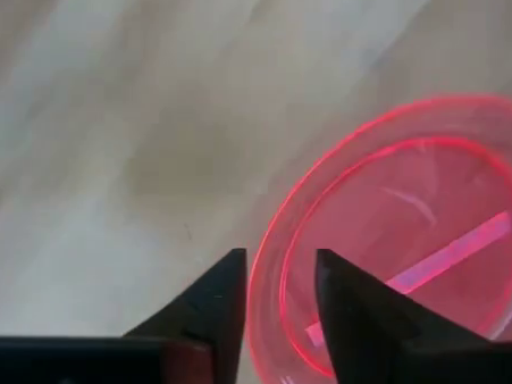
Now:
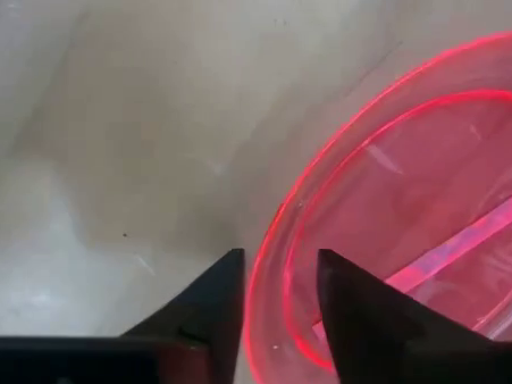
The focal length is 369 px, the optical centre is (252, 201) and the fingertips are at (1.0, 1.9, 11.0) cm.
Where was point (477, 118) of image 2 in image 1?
[452, 160]
